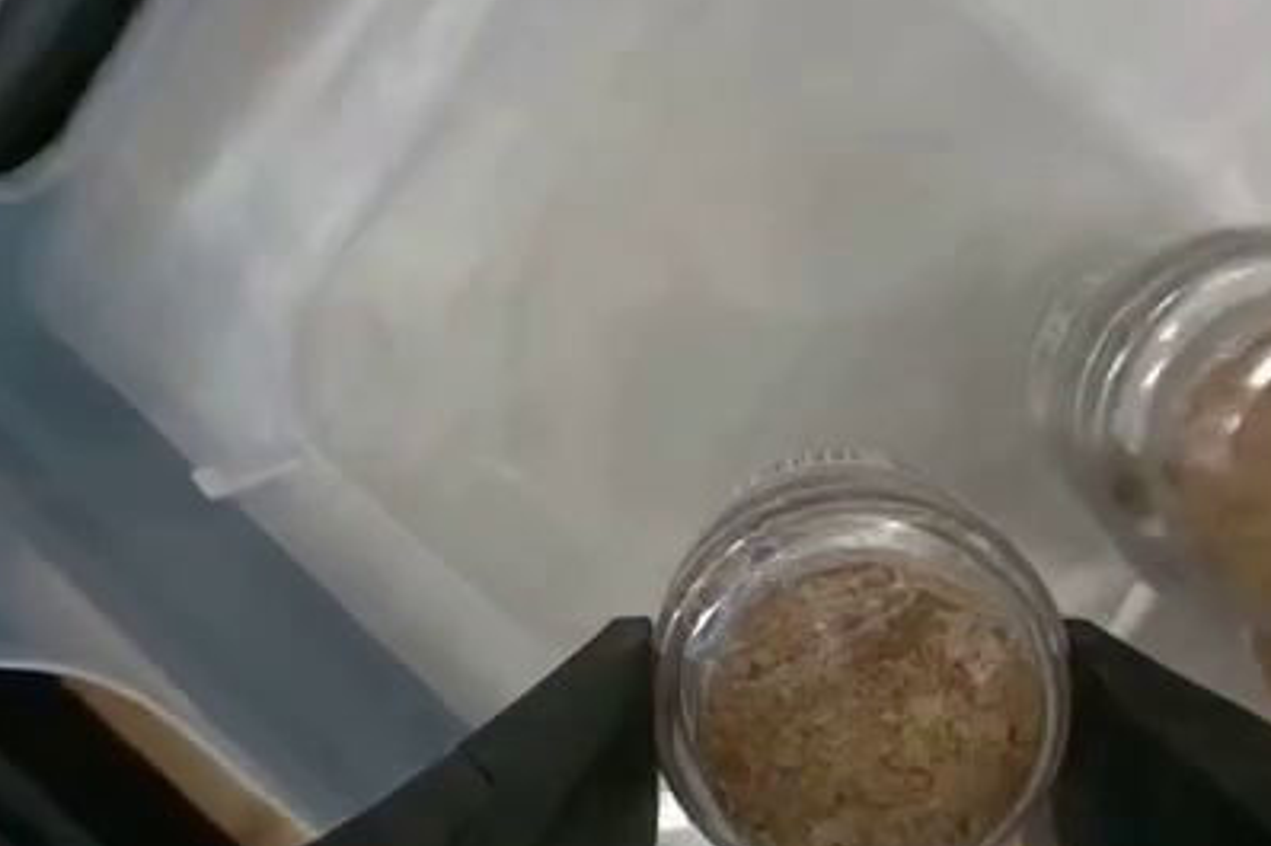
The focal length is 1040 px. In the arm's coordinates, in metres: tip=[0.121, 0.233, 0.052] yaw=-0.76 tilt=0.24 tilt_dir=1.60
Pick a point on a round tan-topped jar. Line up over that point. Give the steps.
Round tan-topped jar: at (854, 716)
Where the gripper would land: (854, 662)
Error right in the picture ≈ 0.001 m
Error up in the picture ≈ 0.003 m
Picture right, in the arm's axes = (cos(yaw), sin(yaw)) = (cos(-0.76), sin(-0.76)) = (0.725, -0.689)
Picture up, in the arm's axes = (-sin(yaw), cos(yaw)) = (0.689, 0.725)
Move = error right × picture right + error up × picture up = 0.001 × (0.725, -0.689) + 0.003 × (0.689, 0.725) = (0.003, 0.001) m
Goal = tip + move = (0.121, 0.233) + (0.003, 0.001) = (0.124, 0.234) m
Distance to move = √(0.003² + 0.001²) = 0.003 m
Lined up to begin with (within 0.02 m)? 0.003 < 0.02, so yes
